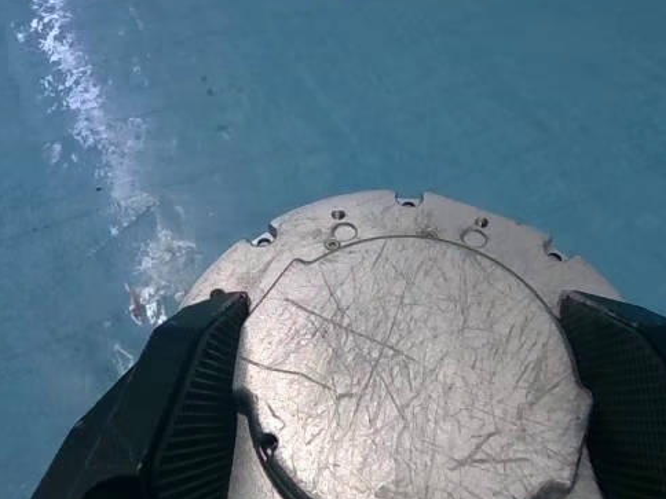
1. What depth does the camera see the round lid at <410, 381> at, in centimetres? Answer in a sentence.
From the viewpoint of this photo, the round lid at <410, 381> is 8.7 cm away.
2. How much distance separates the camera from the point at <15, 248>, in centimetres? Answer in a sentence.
The z-distance from the camera to the point at <15, 248> is 14.7 cm.
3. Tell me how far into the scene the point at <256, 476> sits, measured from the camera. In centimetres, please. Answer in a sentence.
Measured from the camera, the point at <256, 476> is 8.4 cm away.
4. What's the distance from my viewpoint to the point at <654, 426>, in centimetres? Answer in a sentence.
The depth of the point at <654, 426> is 7.1 cm.
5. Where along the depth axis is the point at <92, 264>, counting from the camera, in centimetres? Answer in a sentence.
Measured from the camera, the point at <92, 264> is 14.5 cm away.
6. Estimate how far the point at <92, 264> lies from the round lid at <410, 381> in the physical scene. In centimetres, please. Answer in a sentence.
The direct distance between the round lid at <410, 381> and the point at <92, 264> works out to 9.7 cm.
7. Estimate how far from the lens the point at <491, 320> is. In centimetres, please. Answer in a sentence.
The camera depth at the point at <491, 320> is 9.4 cm.
